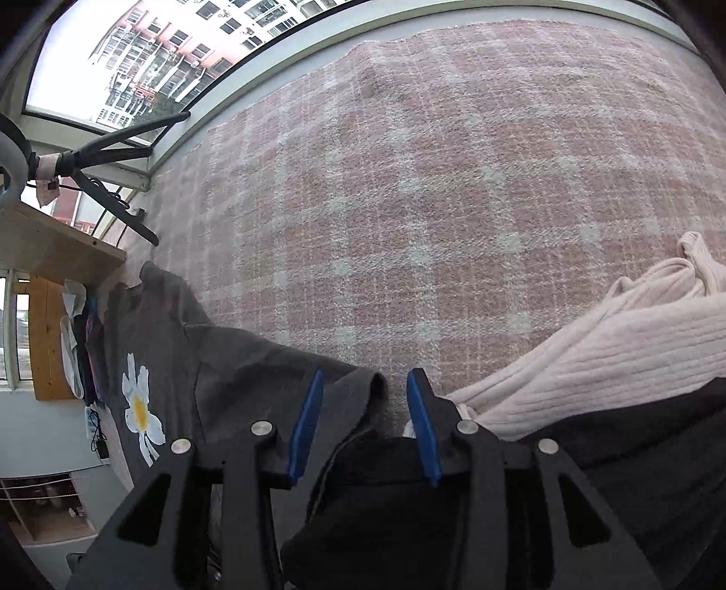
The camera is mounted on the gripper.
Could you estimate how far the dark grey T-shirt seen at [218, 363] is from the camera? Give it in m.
Estimated at 0.207 m.
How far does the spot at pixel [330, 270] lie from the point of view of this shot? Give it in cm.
17.9 cm or so.
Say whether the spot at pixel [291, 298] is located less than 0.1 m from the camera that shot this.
nope
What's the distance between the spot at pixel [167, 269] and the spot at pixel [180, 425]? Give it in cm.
Roughly 19.1 cm.
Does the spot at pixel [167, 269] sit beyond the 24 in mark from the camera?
nope
